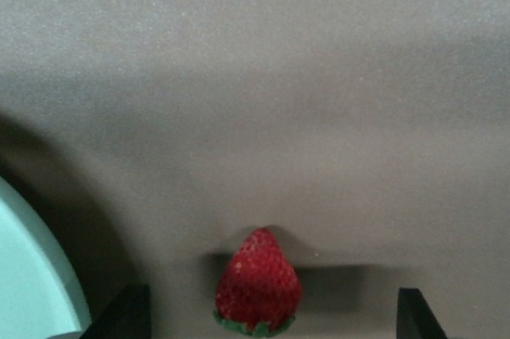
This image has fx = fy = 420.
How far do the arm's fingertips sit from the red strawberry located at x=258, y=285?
About 25 millimetres.

